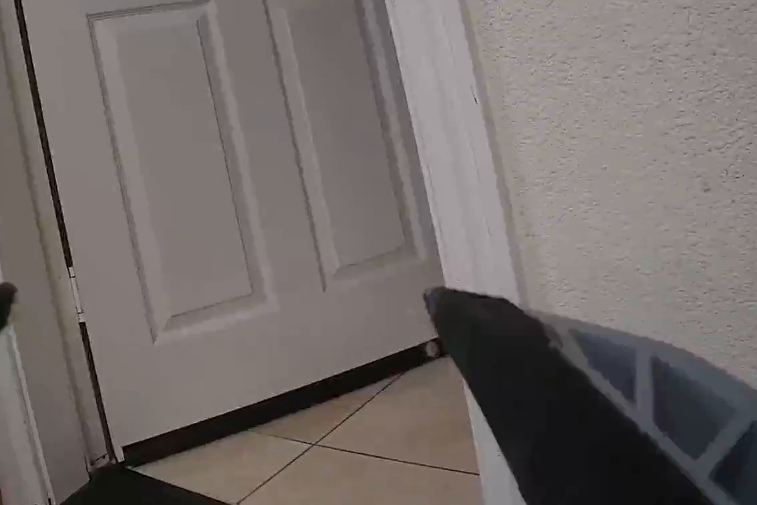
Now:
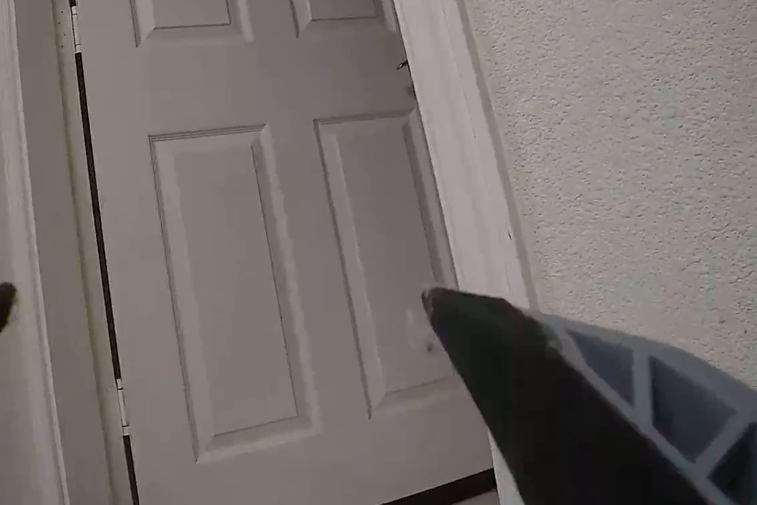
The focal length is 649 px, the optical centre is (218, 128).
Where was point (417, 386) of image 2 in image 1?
[372, 258]
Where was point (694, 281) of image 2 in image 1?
[677, 146]
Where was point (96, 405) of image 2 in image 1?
[49, 294]
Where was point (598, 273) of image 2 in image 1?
[572, 139]
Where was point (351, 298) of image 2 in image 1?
[304, 175]
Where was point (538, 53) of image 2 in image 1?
out of view
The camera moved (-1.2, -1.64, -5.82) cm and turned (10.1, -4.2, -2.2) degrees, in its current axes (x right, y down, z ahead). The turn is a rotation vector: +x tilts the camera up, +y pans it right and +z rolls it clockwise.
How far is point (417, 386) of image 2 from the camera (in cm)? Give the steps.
Match in image 1: (372, 258)
Lens distortion: small
With the camera's turn undone = (372, 258) rotated by (-10.1, 4.2, 2.2) degrees = (426, 394)
Disparity in x = 426 - 417 = 9 px, too small to triangulate
Depth ≈ 128.0 cm
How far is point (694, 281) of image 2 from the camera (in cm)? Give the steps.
Match in image 1: (677, 146)
Lens distortion: too large to triangulate
Depth ≈ 41.1 cm
